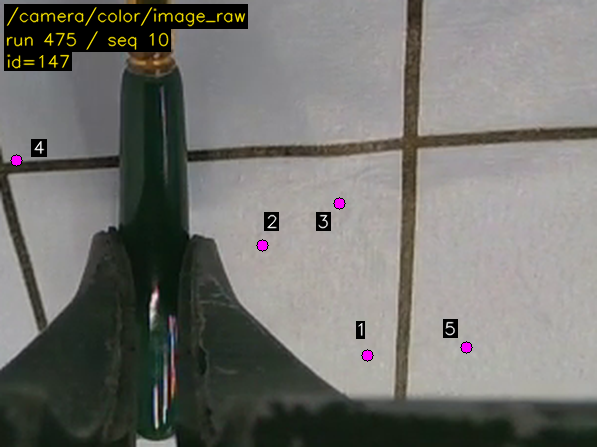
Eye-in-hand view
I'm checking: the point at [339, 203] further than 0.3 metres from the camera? No.
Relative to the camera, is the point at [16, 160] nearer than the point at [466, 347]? Yes.
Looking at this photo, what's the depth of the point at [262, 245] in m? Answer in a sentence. The distance from the camera to the point at [262, 245] is 0.167 metres.
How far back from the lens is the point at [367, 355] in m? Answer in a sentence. Judging by eye, the point at [367, 355] is 0.186 metres from the camera.
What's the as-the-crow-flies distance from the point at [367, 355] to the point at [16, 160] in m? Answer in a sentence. In the real scene, the point at [367, 355] and the point at [16, 160] are separated by 0.092 metres, point to point.
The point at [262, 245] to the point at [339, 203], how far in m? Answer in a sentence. From the point at [262, 245] to the point at [339, 203] it is 0.019 metres.
